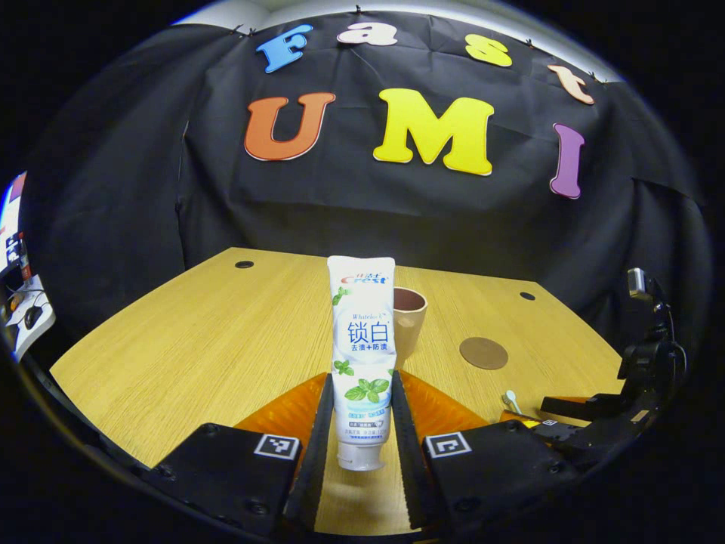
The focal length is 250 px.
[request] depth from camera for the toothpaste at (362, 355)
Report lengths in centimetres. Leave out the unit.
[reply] 12.5
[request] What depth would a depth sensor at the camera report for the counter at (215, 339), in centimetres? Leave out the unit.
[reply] 30.8
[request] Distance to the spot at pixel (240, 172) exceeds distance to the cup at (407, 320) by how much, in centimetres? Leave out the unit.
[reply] 32.4
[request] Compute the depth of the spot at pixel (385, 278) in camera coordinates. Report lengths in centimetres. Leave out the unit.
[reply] 14.1
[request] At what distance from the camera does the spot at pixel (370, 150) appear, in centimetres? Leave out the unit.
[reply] 59.1
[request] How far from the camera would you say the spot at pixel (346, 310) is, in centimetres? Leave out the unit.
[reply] 13.4
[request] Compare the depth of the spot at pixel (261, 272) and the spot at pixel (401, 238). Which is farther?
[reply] spot at pixel (401, 238)
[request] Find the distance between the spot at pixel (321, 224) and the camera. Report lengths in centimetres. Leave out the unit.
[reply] 66.1
